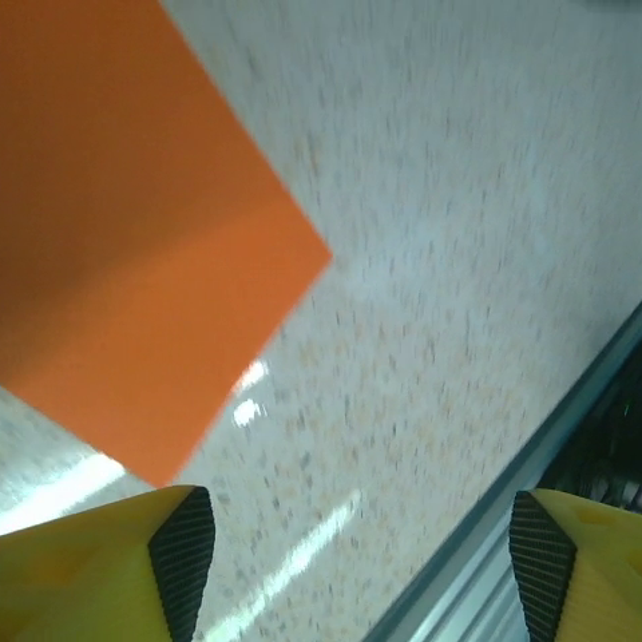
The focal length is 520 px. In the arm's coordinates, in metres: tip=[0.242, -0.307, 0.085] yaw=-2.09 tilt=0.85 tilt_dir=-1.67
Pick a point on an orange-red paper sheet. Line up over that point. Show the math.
Orange-red paper sheet: at (121, 250)
Spot straight below the gripper: (162, 409)
Error right in the image ~ -0.009 m
Error up in the image ~ 0.046 m
Image right, in the arm's axes = (cos(yaw), sin(yaw)) = (cos(-2.09), sin(-2.09)) = (-0.496, -0.868)
Image up, in the arm's axes = (-sin(yaw), cos(yaw)) = (0.868, -0.496)
Move = error right * image right + error up * image up = -0.009 * (-0.496, -0.868) + 0.046 * (0.868, -0.496) = (0.044, -0.015) m
Goal = tip + move = (0.242, -0.307) + (0.044, -0.015) = (0.286, -0.322) m
Distance to move = sqrt(0.044**2 + (-0.015)**2) = 0.046 m
Lined up already (within 0.02 m)? 0.046 >= 0.02, so no
